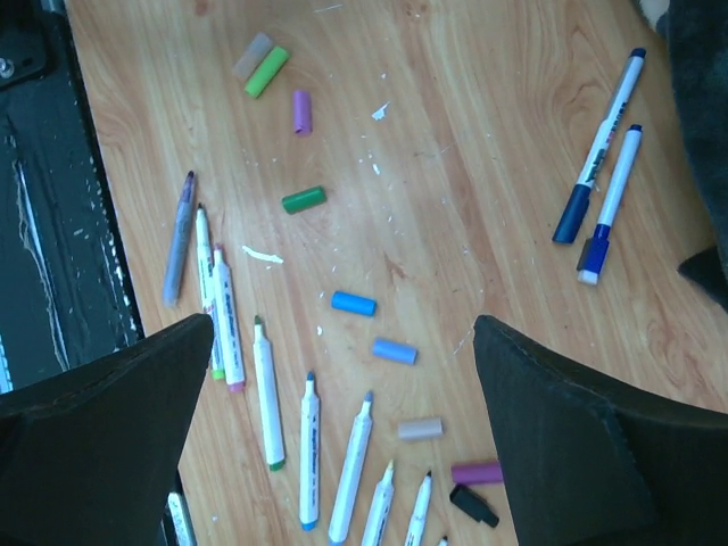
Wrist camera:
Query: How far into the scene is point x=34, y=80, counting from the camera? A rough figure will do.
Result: Its depth is about 37 centimeters.
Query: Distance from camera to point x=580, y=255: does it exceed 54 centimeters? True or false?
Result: False
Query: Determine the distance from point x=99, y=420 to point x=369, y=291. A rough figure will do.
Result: That's roughly 24 centimeters.
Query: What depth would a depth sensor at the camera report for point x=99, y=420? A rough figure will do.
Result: I'd estimate 9 centimeters.
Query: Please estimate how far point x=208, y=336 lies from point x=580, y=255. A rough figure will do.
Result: It's about 26 centimeters.
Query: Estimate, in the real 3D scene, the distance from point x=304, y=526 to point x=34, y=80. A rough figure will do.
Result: Around 42 centimeters, point to point.
